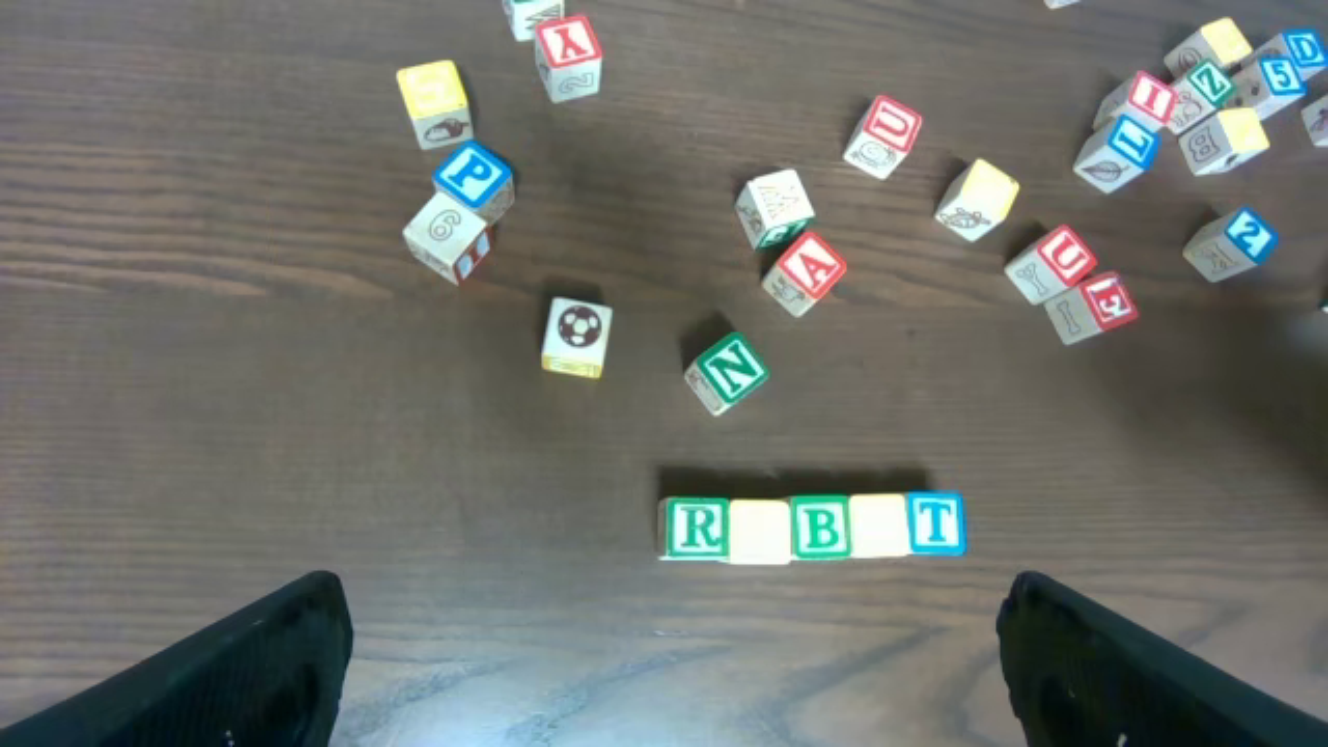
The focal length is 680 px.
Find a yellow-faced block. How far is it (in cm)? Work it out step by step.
Position in the image: (758, 517)
Opposite edges: (760, 501), (760, 563)
Span in the image = 563 - 501 = 62 px
True span ≈ 2.9 cm
Depth = focal length × true span / span in the image = 680 × 2.9 / 62 = 31.8 cm
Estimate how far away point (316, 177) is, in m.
0.358
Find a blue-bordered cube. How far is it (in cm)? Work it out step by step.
Position in the image: (472, 177)
Opposite edges: (446, 159), (512, 202)
Span in the image = √((512 - 446)² + (202 - 159)²) = 79 px
True span ≈ 3.8 cm
Depth = focal length × true span / span in the image = 680 × 3.8 / 79 = 32.7 cm
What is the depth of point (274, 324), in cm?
33.6
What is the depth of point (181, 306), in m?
0.331
